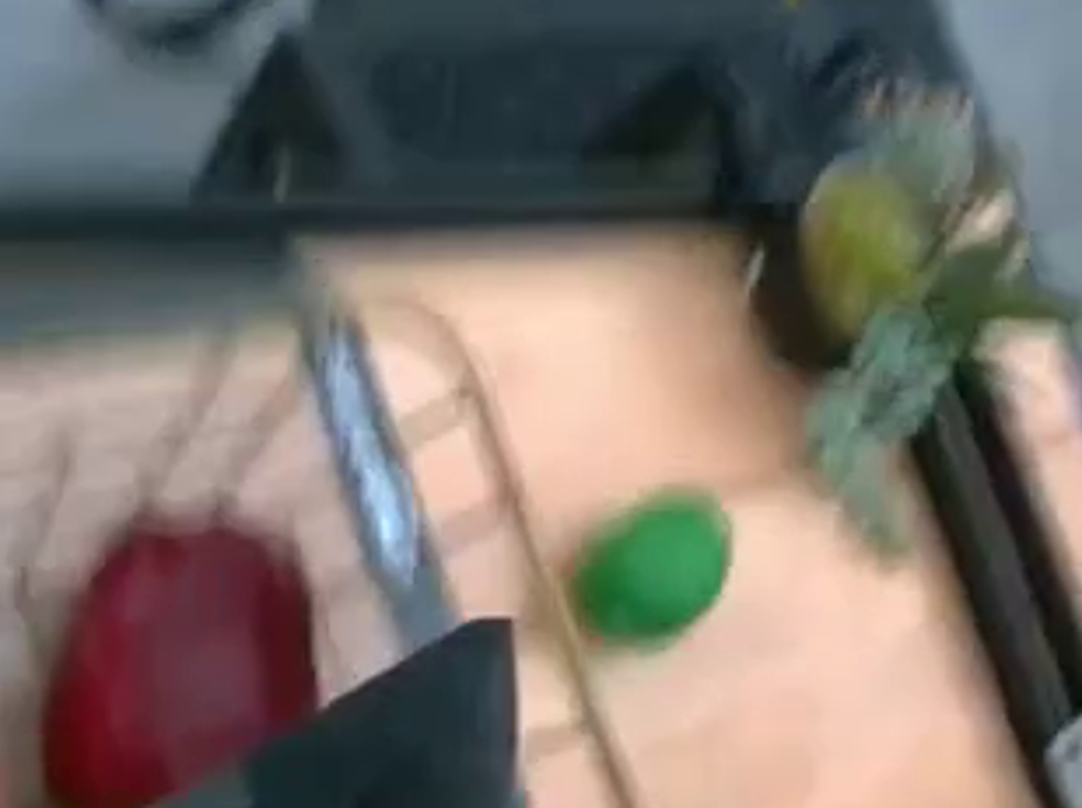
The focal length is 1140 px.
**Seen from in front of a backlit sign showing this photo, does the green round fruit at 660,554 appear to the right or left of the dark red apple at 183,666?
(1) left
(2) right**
2

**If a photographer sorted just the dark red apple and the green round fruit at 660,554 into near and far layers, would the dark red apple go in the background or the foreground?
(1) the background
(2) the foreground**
2

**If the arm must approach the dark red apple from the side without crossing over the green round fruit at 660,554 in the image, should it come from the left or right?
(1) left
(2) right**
1

